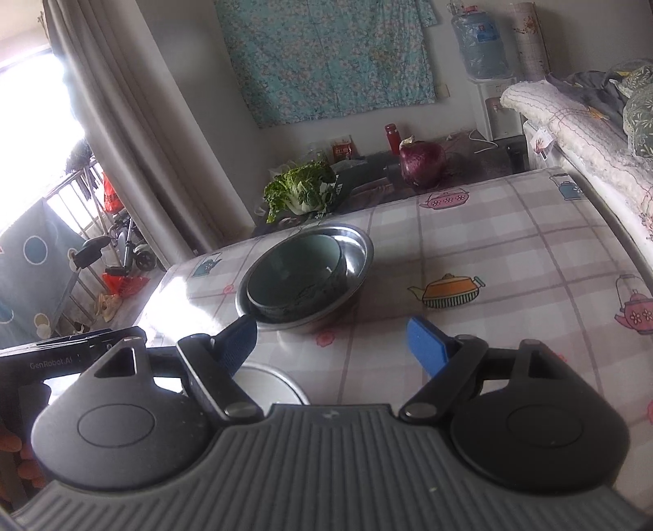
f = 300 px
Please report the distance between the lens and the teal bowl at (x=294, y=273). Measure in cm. 35
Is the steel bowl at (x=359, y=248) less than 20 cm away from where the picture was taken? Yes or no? no
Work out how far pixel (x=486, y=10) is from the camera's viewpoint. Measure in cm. 113
